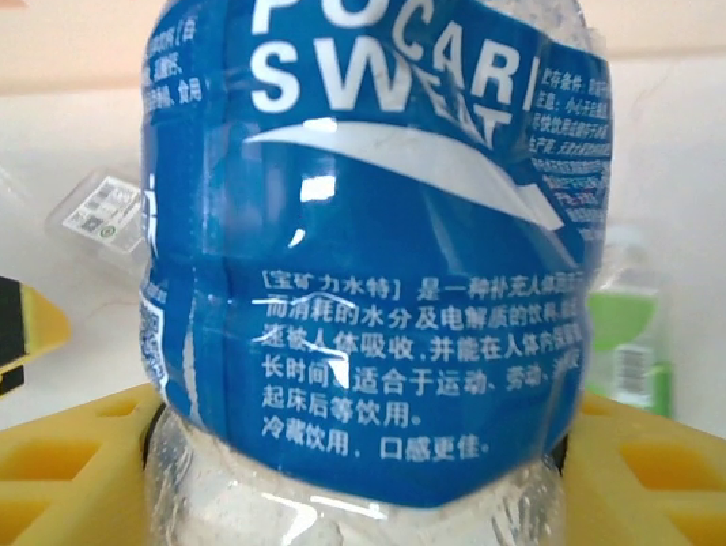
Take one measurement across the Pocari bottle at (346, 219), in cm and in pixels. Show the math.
Real size ≈ 6.6 cm
Edges: (144, 219), (605, 219)
Size in the image = 605 - 144 = 461 px
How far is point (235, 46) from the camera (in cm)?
6.2
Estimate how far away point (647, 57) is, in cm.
51.8
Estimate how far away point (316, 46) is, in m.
0.060
